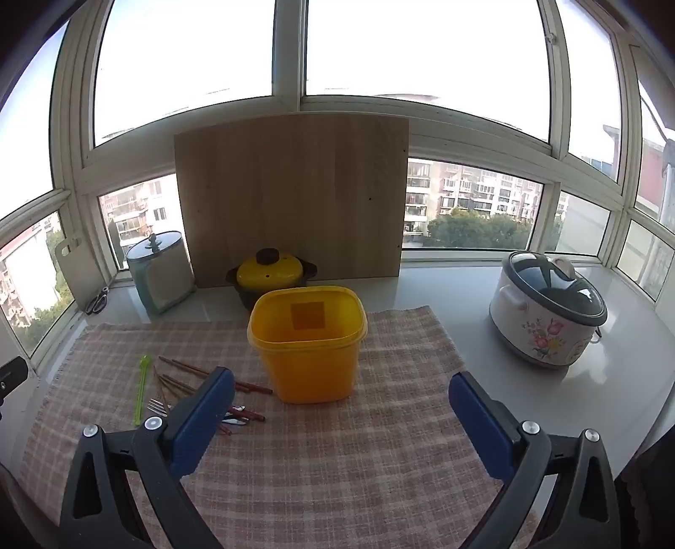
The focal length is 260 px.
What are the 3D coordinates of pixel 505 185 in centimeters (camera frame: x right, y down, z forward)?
(55.0, -35.8, 68.0)

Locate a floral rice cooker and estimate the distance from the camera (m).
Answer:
(549, 308), 0.336 m

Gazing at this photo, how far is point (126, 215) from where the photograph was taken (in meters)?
0.590

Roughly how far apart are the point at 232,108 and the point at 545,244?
1.113 metres

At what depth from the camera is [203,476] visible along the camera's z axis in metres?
0.251

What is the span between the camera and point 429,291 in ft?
2.045

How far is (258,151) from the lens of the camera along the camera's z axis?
1.620ft

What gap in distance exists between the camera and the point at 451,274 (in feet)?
2.283

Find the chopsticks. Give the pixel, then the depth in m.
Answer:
(189, 367), 0.405 m

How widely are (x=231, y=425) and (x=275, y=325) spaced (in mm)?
169

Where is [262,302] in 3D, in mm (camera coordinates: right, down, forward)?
(-107, 12, 351)

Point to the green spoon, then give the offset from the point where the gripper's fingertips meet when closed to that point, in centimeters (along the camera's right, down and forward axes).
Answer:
(141, 388), offset (-36.6, 13.8, 22.3)

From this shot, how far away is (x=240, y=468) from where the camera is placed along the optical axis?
0.270 meters

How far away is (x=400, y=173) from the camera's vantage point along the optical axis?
554 mm

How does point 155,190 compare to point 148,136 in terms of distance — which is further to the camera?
point 155,190

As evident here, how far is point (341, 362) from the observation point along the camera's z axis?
31.1 cm

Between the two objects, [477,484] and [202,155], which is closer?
[477,484]

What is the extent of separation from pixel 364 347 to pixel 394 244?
11.83 inches

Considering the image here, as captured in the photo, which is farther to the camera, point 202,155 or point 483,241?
point 483,241

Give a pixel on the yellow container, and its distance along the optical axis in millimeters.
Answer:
(307, 341), 281 millimeters

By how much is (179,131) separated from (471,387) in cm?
71.0
